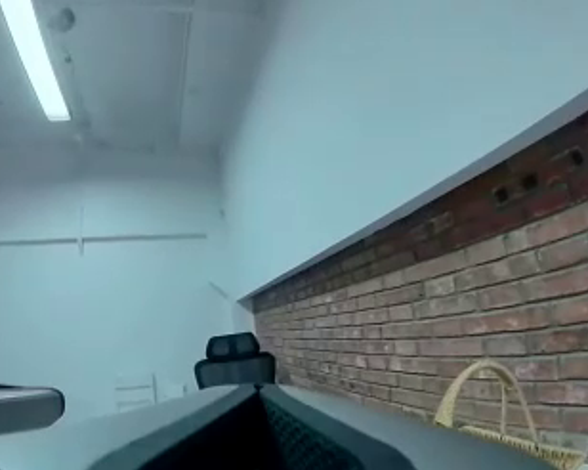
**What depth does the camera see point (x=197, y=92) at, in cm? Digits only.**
231.0

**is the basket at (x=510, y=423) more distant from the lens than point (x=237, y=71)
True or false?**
False

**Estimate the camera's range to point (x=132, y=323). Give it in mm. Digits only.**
2267

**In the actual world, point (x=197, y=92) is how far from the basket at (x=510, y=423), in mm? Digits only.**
2810

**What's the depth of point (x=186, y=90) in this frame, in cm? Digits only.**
226.2

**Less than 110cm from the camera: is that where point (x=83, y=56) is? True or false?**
False

